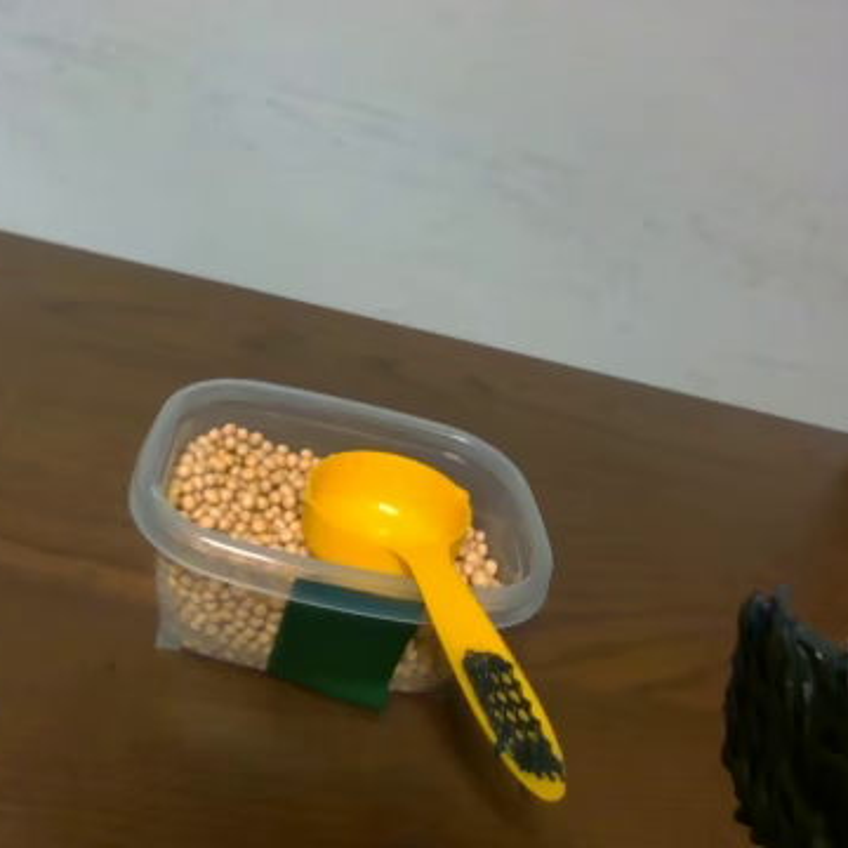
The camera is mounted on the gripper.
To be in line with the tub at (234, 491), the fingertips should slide 0.04 m to the left.
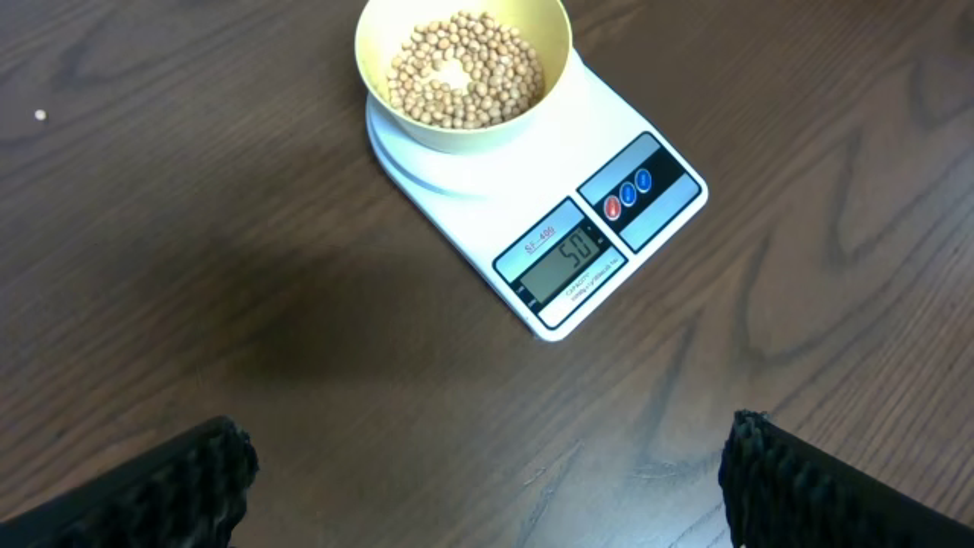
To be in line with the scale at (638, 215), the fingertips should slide 0.09 m to the right.
